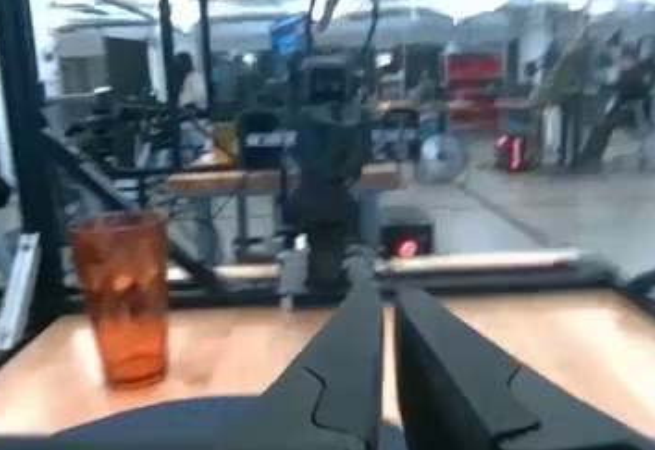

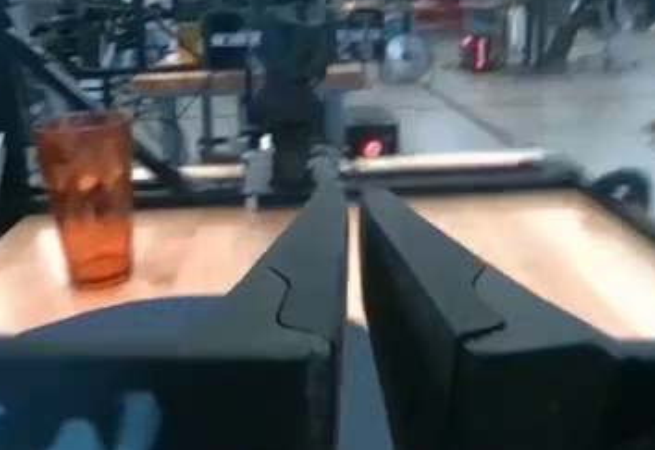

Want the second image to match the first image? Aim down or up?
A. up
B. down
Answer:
A
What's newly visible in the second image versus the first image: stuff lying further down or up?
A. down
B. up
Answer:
A
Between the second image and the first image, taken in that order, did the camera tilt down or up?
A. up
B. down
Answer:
A
